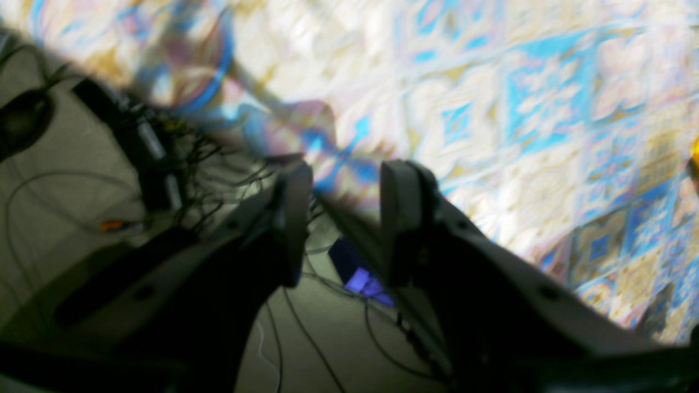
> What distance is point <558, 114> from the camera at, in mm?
249 mm
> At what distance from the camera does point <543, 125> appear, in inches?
9.7 in
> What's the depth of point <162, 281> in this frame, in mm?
64 mm
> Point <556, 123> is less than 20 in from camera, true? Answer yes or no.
Yes
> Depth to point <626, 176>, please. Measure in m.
0.306 m
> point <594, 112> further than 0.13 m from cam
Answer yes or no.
Yes
